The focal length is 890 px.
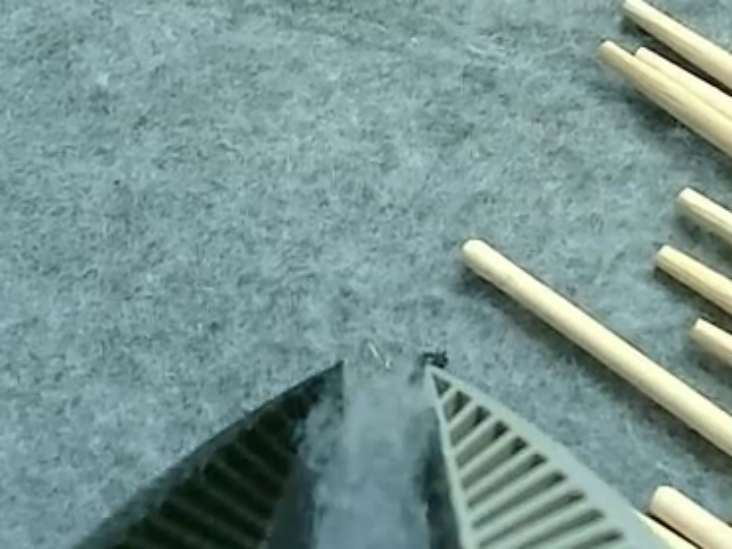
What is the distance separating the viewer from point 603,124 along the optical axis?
0.185 m

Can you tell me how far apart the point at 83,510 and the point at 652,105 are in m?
0.142

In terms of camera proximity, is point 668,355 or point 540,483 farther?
point 668,355

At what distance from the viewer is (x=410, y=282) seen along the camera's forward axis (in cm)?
18.1

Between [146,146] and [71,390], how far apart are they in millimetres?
59

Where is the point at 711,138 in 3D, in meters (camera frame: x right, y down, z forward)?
(0.069, -0.027, 0.176)

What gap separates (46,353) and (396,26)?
0.107 metres

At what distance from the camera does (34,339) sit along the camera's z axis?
0.195 m

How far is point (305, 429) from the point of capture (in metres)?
0.125

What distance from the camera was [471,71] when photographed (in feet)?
0.648

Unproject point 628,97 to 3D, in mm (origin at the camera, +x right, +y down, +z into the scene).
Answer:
(56, -38, 187)

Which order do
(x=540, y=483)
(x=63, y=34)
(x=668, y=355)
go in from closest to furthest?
(x=540, y=483) → (x=668, y=355) → (x=63, y=34)

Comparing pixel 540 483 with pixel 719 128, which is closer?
pixel 540 483

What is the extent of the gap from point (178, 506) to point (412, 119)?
0.115m

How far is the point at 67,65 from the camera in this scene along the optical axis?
0.223 metres

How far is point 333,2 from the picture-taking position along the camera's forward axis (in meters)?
0.213

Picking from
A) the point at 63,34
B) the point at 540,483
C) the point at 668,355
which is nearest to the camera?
the point at 540,483

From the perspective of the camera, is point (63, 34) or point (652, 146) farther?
point (63, 34)

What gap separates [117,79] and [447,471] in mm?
146

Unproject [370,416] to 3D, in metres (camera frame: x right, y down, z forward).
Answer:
(0.001, 0.026, 0.161)

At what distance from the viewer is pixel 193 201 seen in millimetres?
200

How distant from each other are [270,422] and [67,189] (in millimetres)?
108

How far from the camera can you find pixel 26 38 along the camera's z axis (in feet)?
0.753
